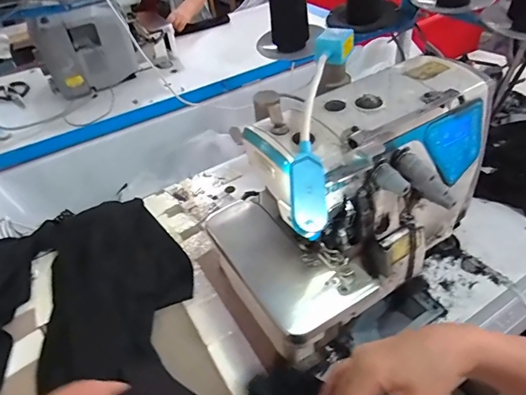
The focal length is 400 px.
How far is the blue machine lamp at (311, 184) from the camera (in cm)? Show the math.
Opposite edges: (305, 140), (311, 240)
Actual span ≈ 9.1 cm
Apparent span = sqrt((311 - 305)^2 + (240 - 140)^2) = 100 px
Depth = focal length * actual span / apparent span = 400 * 9.1 / 100 = 36.4 cm
